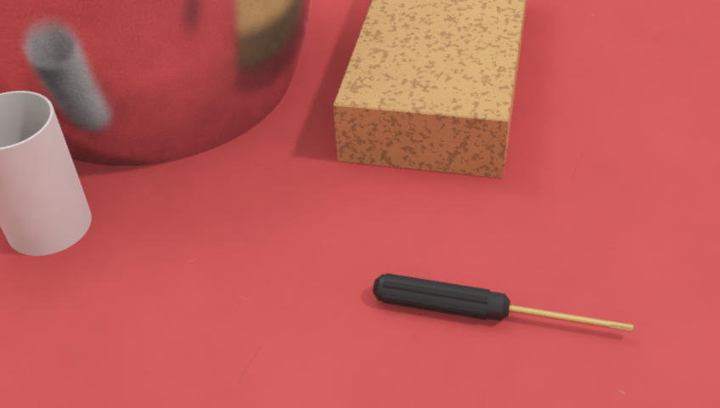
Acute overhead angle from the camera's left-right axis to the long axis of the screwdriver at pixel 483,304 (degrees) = 14°
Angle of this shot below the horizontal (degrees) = 44°
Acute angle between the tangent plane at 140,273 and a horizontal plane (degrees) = 0°
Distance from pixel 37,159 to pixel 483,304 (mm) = 221 mm
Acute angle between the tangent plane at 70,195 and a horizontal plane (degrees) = 90°
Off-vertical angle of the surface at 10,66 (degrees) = 3°
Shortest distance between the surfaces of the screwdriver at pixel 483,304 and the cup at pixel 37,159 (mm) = 161 mm
